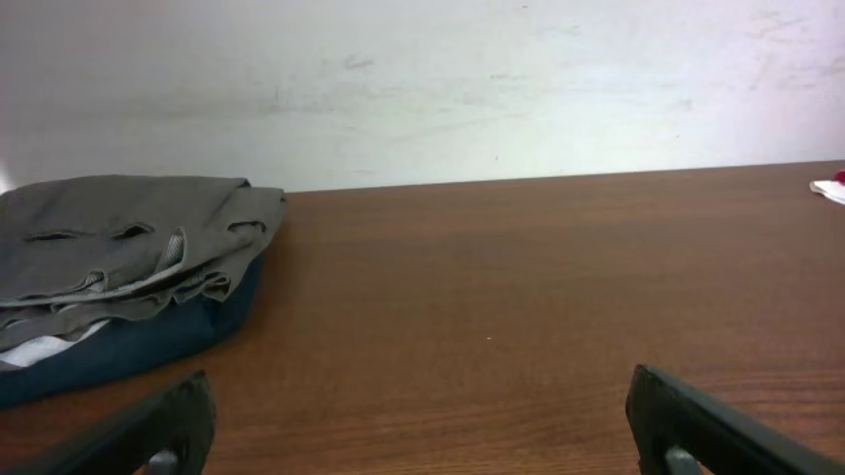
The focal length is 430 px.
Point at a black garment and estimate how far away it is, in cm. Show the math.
Position in the image: (130, 347)
Opposite edges: (126, 321), (147, 368)
Size in pixels = √((147 - 126)² + (368 - 321)²) = 51 px
Actual size ≈ 3.8 cm
Distance = focal length × actual size / size in pixels = 430 × 3.8 / 51 = 32.0 cm
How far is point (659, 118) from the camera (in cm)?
59.7
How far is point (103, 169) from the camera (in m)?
0.588
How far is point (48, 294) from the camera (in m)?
0.298
